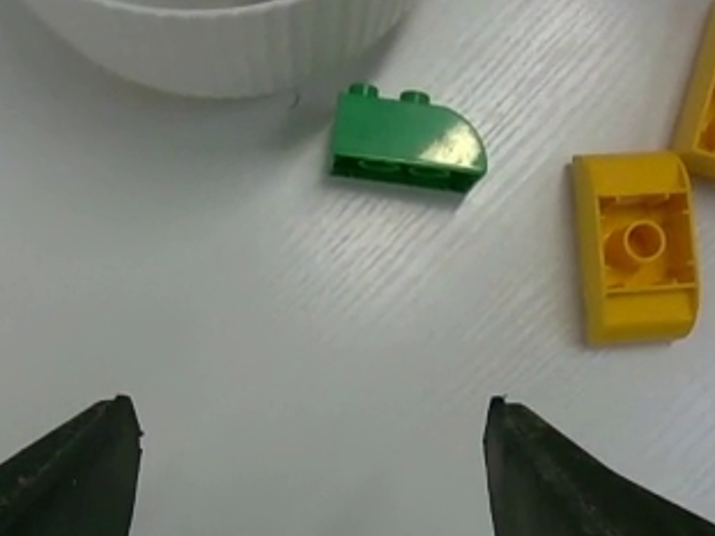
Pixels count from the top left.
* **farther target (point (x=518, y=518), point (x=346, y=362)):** point (x=346, y=362)
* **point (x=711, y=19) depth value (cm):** 31.5
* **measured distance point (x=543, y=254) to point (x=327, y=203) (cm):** 7.4
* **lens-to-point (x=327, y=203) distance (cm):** 30.1
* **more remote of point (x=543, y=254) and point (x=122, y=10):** point (x=543, y=254)
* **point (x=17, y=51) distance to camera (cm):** 30.1
